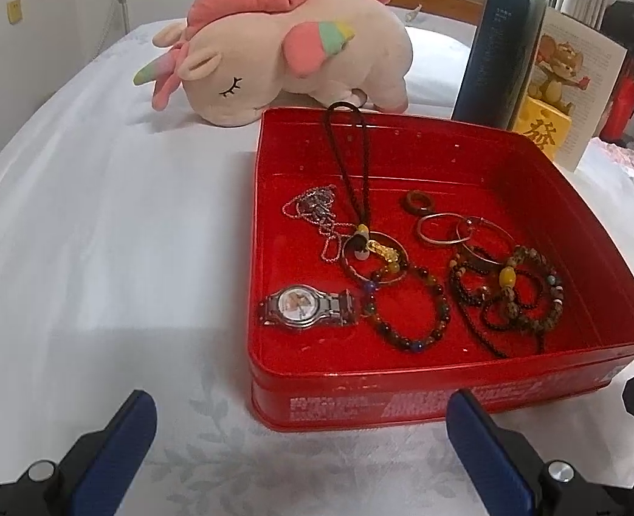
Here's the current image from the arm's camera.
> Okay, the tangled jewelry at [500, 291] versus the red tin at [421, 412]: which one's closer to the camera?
red tin
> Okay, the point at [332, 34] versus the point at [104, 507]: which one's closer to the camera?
point at [104, 507]
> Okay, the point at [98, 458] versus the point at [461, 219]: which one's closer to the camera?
point at [98, 458]
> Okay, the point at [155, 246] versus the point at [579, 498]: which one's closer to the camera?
point at [579, 498]
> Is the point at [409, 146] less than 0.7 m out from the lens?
Yes
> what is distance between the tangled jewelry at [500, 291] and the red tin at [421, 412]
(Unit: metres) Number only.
0.13
